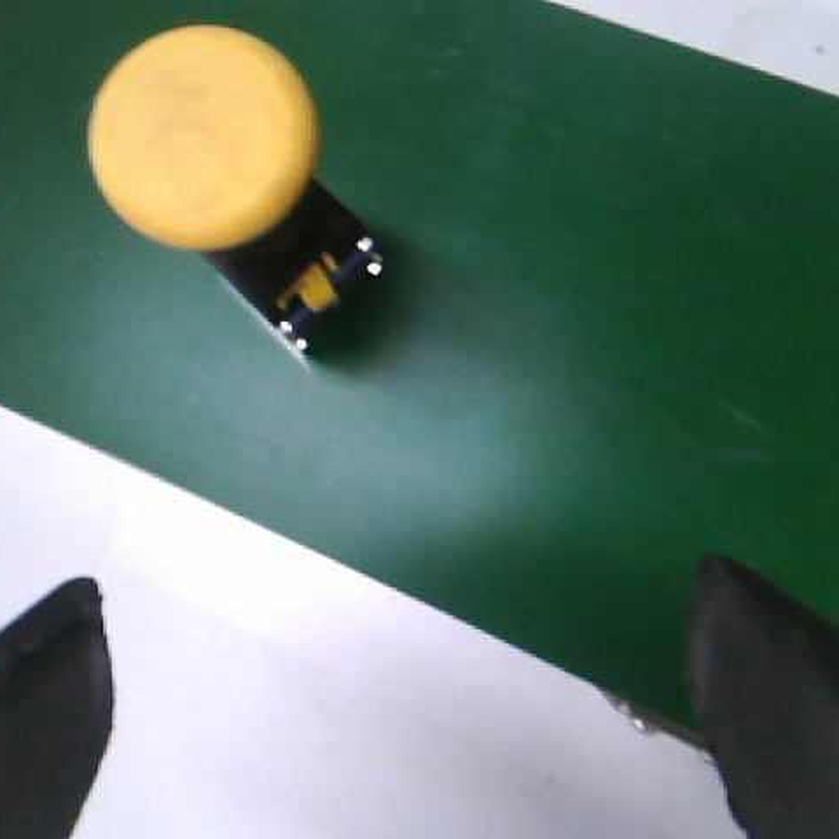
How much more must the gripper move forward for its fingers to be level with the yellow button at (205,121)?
Something like 4.8 centimetres.

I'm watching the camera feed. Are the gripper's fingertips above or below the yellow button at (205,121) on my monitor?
The gripper's fingertips appear below the yellow button at (205,121) in the photo.

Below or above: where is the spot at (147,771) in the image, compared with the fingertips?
The spot at (147,771) appears below the fingertips in the image.

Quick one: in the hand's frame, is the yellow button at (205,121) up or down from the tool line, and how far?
It's 6.4 centimetres up.

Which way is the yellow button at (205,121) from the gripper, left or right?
From what I can see, left.

